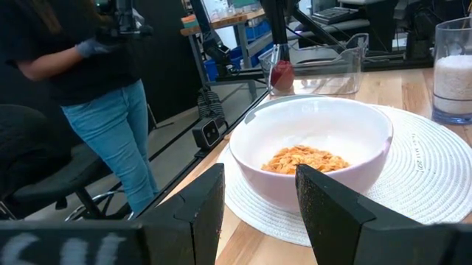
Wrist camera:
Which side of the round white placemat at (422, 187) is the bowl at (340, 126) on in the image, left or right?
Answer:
left
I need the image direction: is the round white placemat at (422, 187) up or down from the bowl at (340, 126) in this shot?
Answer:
down
